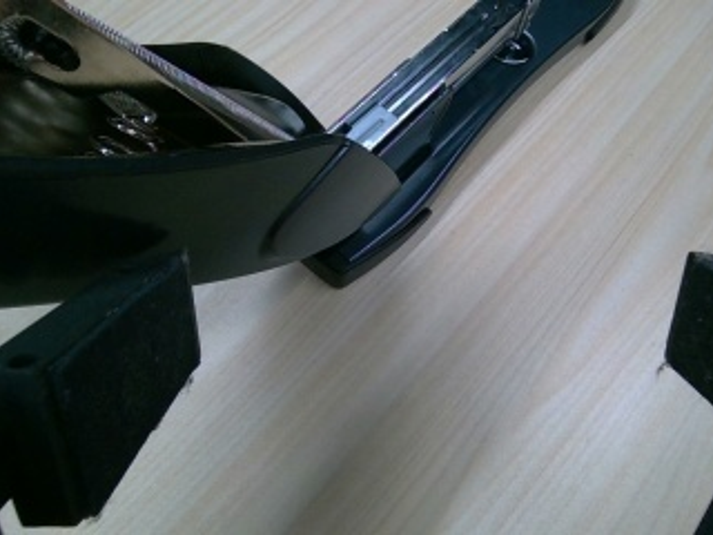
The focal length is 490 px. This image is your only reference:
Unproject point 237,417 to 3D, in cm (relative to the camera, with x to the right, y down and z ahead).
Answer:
(-4.2, 5.3, 17.4)

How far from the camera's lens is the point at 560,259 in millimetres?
194

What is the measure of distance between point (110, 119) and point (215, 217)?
3.1 centimetres

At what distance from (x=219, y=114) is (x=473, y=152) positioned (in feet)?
0.459

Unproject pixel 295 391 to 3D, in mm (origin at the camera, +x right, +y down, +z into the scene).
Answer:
(-22, 45, 177)

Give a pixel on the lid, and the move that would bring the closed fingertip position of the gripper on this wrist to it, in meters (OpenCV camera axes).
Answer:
(150, 190), offset (-0.052, -0.014, -0.032)

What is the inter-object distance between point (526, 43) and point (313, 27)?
10.5 centimetres

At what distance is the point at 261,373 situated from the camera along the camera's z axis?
180 millimetres

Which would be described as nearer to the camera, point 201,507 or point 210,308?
point 201,507

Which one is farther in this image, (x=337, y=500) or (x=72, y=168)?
(x=337, y=500)

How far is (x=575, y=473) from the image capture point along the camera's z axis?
0.164 m

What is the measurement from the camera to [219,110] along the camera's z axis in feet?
0.332

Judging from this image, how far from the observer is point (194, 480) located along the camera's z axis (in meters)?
0.167

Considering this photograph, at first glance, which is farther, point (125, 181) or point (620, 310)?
point (620, 310)

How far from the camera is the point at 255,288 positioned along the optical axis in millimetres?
192

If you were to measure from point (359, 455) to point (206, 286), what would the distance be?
0.086m

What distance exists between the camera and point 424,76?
178mm

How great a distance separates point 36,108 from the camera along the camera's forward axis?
0.090 metres
